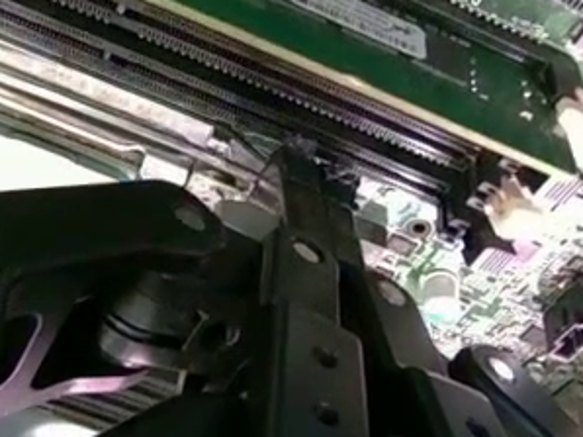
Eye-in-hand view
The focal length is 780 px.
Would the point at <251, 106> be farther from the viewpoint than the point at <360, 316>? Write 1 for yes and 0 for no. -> 1
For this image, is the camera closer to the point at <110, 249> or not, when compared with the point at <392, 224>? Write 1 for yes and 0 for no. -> 1
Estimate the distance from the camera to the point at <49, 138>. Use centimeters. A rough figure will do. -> 15 cm
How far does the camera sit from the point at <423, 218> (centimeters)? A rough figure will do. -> 17 cm
